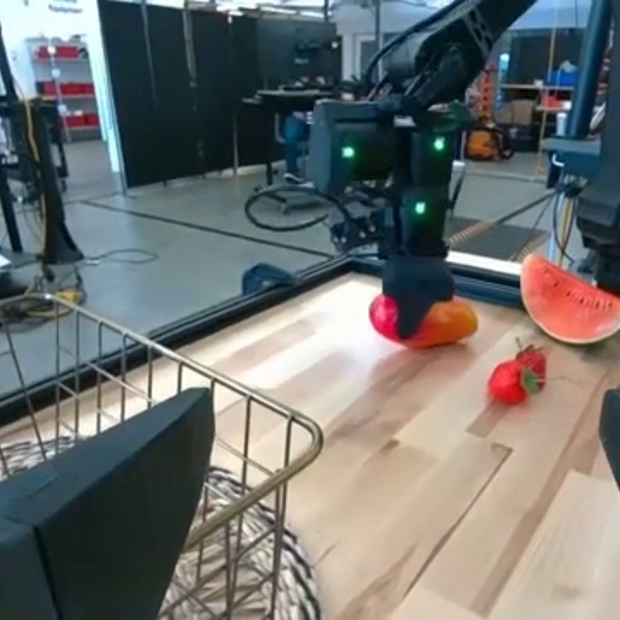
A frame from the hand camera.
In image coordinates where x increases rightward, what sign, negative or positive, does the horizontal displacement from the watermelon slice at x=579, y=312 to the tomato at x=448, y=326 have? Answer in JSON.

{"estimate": "negative"}

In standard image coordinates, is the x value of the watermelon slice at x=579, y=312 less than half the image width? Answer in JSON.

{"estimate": "no"}

